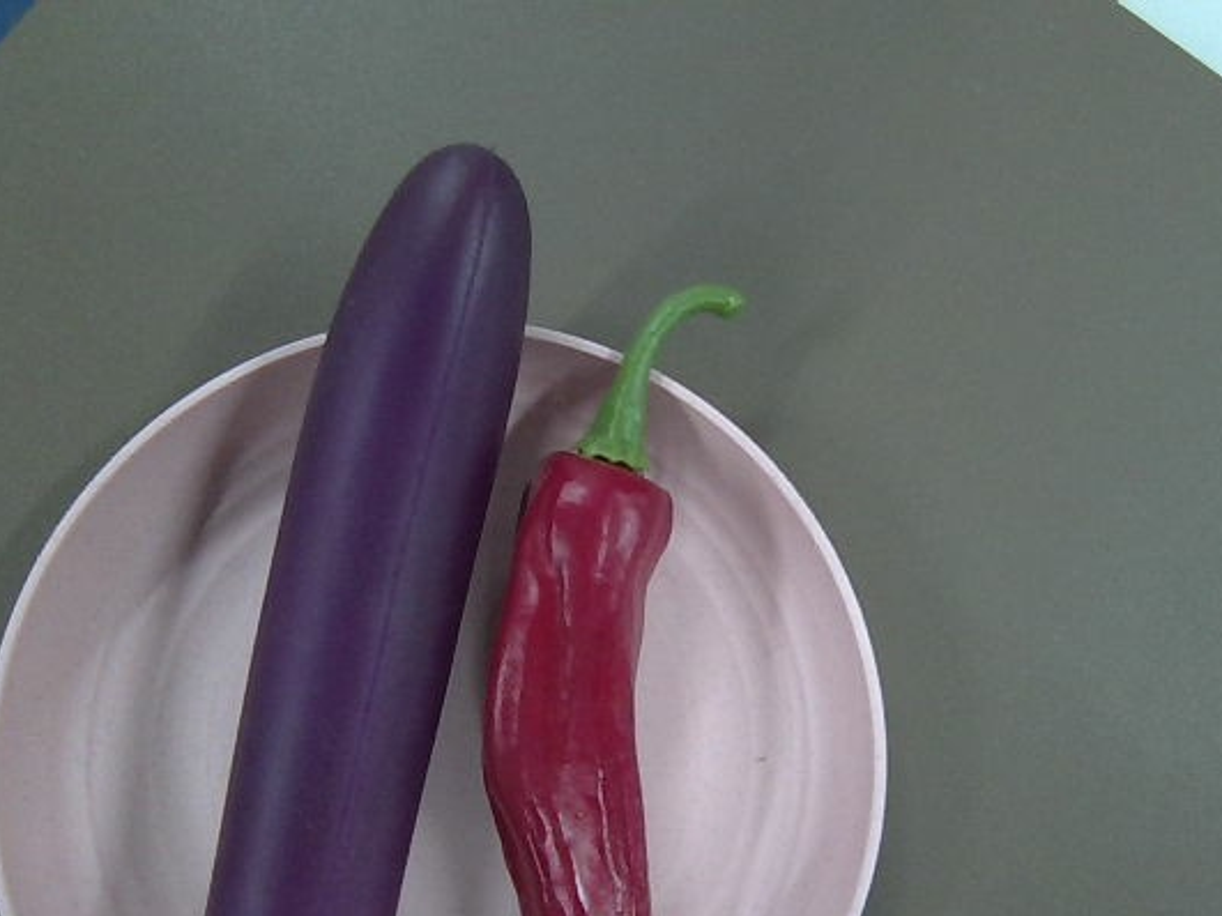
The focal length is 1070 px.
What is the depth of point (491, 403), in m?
0.218
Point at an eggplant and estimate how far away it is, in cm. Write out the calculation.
Pixel: (401, 438)
Edges: (260, 611), (451, 652)
Apparent size = sqrt((451 - 260)^2 + (652 - 611)^2) = 195 px
True size: about 3.8 cm
Distance from the camera = focal length * true size / apparent size = 1070 * 3.8 / 195 = 20.9 cm
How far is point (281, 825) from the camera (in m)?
0.204
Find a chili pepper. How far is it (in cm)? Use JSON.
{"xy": [564, 788], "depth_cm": 22.6}
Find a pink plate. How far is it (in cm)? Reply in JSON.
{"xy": [125, 654], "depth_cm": 25.4}
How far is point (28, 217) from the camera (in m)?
0.276
